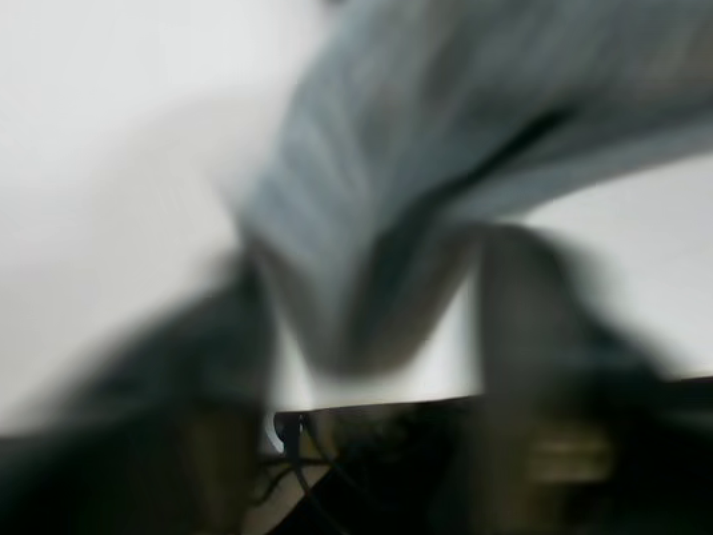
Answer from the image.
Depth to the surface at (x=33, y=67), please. 21.9 cm
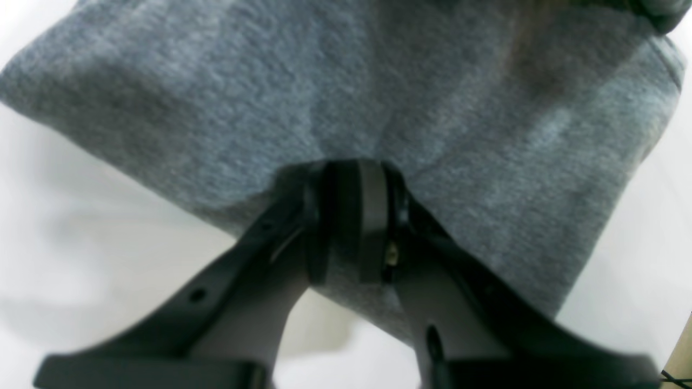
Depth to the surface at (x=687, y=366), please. 16.0 cm
